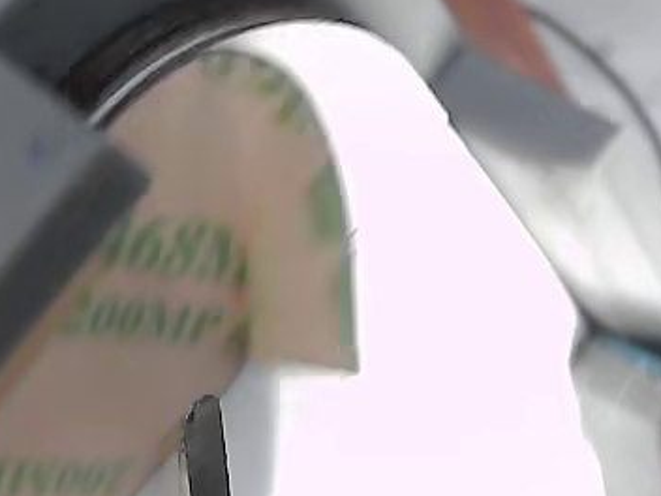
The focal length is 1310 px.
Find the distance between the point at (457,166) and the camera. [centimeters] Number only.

12.8

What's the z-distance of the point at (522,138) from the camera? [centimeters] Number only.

12.2

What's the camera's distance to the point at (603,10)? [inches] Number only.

72.2

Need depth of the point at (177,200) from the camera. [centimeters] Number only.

10.6

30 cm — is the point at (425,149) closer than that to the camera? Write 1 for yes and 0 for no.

1

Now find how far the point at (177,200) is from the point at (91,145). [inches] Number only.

1.0

